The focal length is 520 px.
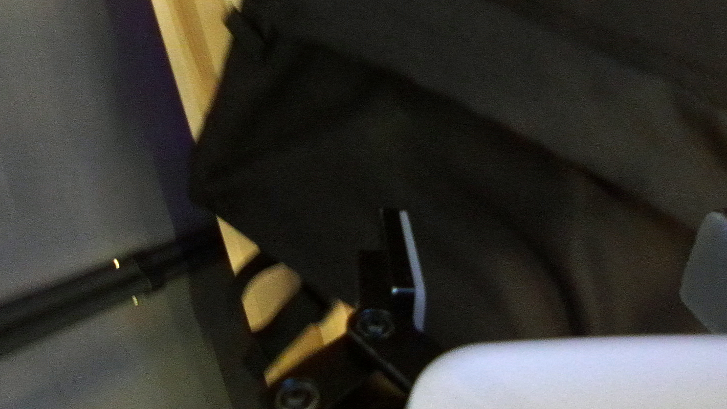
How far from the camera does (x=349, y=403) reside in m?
0.098

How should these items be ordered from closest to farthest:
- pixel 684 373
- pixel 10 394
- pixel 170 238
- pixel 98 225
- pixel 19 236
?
1. pixel 684 373
2. pixel 10 394
3. pixel 19 236
4. pixel 98 225
5. pixel 170 238

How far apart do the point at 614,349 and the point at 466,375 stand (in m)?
0.024

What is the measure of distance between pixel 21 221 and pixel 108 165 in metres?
0.112

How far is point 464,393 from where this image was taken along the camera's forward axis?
0.076 meters

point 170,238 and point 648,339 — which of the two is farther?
point 170,238

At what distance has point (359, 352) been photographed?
10.4cm

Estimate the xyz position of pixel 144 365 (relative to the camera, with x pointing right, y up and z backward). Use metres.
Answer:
(-0.229, -0.169, -0.534)

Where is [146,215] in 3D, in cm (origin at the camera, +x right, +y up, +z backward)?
(-25.0, -1.2, -58.7)

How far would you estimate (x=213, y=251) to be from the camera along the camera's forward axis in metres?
0.645

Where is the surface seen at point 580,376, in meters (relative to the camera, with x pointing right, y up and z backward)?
(0.032, -0.025, -0.078)

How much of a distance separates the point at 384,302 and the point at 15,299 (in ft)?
1.525

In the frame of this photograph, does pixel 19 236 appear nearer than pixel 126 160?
Yes

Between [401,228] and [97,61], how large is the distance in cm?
55.7

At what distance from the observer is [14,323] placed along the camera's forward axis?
0.438 metres

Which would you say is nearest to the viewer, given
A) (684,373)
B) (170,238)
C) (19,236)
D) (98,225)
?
(684,373)

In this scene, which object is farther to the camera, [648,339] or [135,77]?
[135,77]

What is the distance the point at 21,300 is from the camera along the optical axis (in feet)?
1.480

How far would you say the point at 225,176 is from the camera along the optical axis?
0.318 meters

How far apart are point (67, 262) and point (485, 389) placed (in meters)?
0.526

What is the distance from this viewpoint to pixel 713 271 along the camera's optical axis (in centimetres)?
14.5

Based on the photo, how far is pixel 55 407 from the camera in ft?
1.490

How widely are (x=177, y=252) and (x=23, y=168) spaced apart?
183 mm
